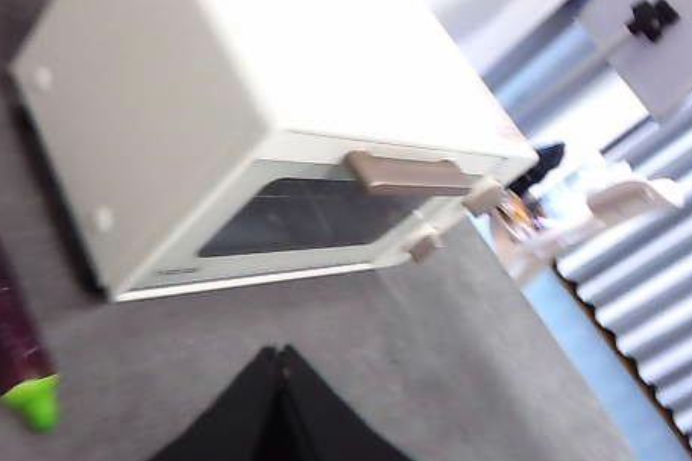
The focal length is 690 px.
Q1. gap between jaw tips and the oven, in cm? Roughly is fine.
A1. 25 cm

